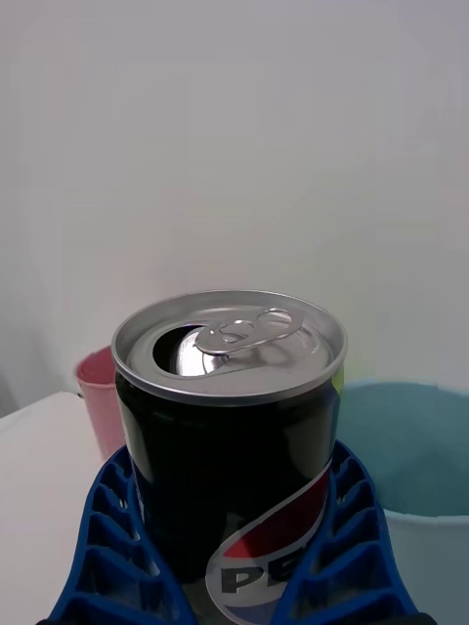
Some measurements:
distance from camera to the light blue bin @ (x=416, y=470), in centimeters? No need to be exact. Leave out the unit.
35
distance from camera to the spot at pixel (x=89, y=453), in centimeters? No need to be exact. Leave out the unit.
71
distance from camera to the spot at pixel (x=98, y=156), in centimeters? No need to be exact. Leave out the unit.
58
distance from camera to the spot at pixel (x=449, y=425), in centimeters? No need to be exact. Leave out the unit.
33
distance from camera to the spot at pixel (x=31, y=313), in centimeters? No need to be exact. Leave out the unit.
96
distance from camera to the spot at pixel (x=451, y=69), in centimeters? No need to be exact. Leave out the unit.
27
